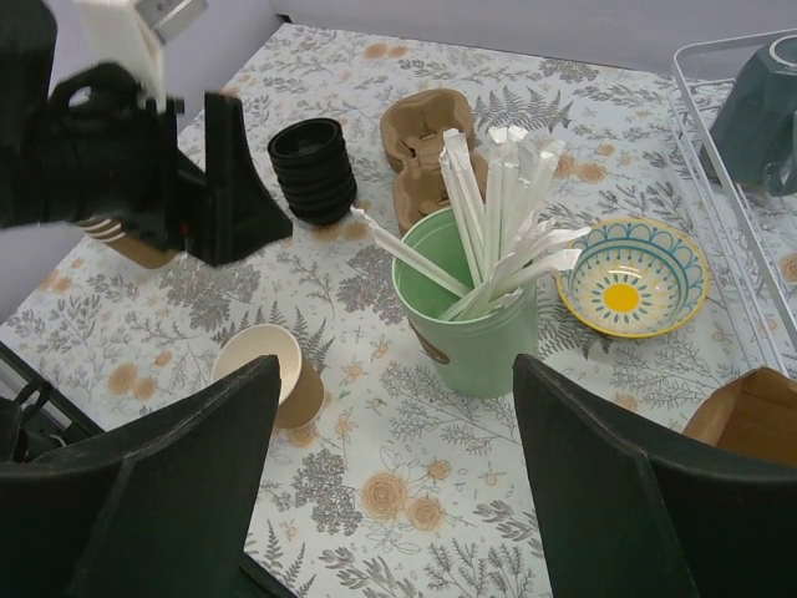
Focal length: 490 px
Q1. Give the cup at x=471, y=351's location relative to the fingertip point as (x, y, z) in cm; axes follow the camera with x right, y down, z forward.
A1. (5.6, 1.6, 21.9)

